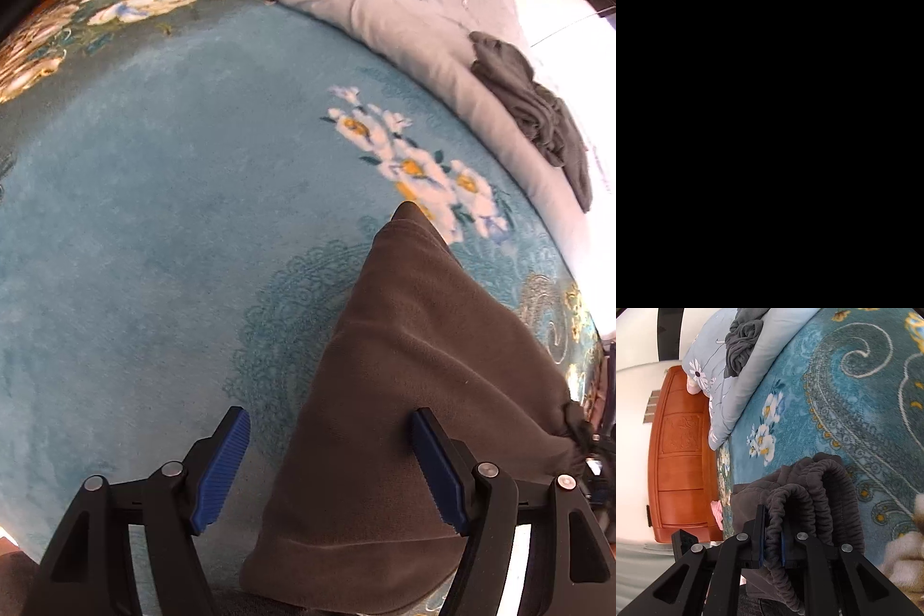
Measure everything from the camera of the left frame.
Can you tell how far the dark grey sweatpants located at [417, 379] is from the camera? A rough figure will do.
The depth is 12cm.
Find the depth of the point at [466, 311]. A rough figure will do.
Its depth is about 14cm.
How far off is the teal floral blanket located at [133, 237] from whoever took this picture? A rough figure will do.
It's roughly 16cm from the lens.
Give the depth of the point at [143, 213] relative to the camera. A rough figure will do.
Roughly 17cm from the viewpoint.
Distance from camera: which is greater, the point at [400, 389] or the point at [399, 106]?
The more distant is the point at [399, 106].
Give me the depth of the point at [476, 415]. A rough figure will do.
Estimated at 11cm.
